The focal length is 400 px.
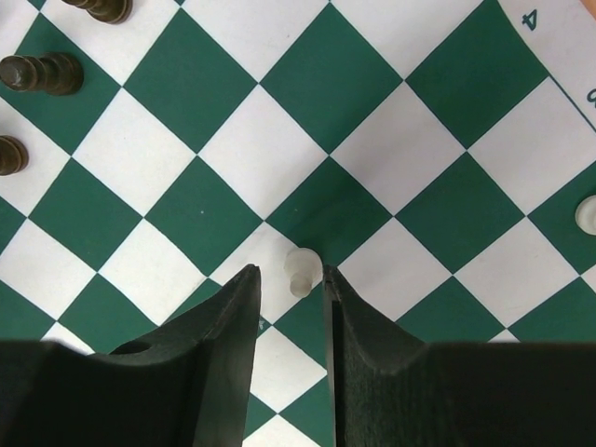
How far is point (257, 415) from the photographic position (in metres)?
0.203

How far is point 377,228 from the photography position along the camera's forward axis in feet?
0.534

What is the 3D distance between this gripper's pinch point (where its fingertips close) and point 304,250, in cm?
2.0

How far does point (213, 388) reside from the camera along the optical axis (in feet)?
0.247

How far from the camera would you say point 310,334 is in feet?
0.602

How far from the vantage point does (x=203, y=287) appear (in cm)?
17.8

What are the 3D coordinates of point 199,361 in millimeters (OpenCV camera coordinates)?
(-16, 23, 67)

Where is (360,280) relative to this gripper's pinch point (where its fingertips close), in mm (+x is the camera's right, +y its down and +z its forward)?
(30, 6, 22)

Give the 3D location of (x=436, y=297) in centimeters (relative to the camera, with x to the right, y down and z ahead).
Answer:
(6.0, 3.2, 17.1)

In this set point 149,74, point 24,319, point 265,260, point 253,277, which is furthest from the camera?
point 24,319

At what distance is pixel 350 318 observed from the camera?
3.53 inches

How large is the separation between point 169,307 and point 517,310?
153 mm

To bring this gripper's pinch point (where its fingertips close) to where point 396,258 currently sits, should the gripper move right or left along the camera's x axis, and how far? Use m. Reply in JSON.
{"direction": "right", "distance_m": 0.044}

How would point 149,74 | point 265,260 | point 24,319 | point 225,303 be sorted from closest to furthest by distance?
point 225,303, point 149,74, point 265,260, point 24,319

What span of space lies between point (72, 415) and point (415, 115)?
13.9cm

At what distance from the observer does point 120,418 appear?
4.6 cm

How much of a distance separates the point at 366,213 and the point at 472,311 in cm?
6.5

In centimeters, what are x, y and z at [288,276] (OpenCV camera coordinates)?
(-0.4, 2.3, 17.3)

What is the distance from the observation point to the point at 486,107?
0.143 meters

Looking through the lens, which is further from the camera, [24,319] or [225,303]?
[24,319]

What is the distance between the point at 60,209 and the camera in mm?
172

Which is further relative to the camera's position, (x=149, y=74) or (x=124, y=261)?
(x=124, y=261)

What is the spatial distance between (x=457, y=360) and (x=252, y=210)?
13.6 cm

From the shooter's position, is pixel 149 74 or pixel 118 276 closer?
pixel 149 74

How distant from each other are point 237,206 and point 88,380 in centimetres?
12.6

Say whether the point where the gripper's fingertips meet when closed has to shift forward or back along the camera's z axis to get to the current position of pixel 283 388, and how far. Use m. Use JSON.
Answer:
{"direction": "forward", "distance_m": 0.046}

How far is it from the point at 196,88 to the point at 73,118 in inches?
2.05
